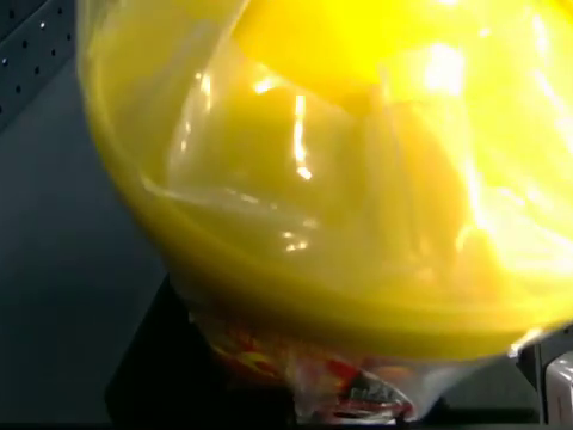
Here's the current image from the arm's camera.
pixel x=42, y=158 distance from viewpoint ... 29.1 centimetres
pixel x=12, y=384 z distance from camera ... 20.5 centimetres
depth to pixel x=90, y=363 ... 21.5 centimetres
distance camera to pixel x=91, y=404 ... 20.4 centimetres
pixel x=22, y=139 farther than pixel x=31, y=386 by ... 9.5 centimetres
